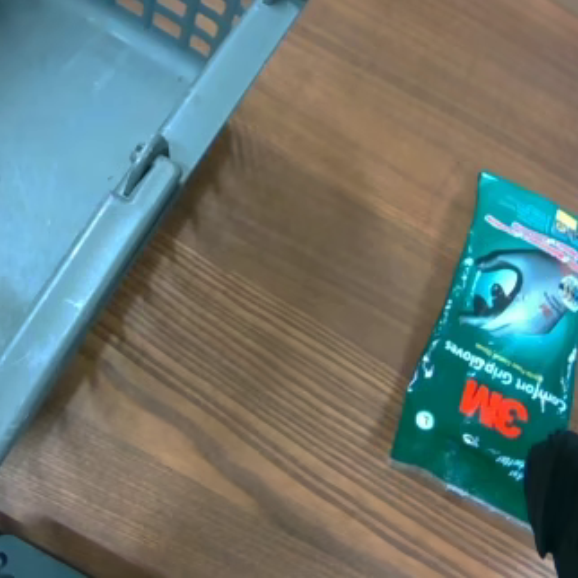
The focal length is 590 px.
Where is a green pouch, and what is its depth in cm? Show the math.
Position in the image: (492, 383)
Edge pixels: (437, 323), (575, 370)
Size in the image = √((575 − 437)² + (370 − 323)²) = 146 px
True size ≈ 12.7 cm
Depth = focal length × true size / size in the image = 590 × 12.7 / 146 = 51.3 cm
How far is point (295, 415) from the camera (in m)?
0.445
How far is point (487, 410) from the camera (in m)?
0.465
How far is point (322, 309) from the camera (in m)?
0.479
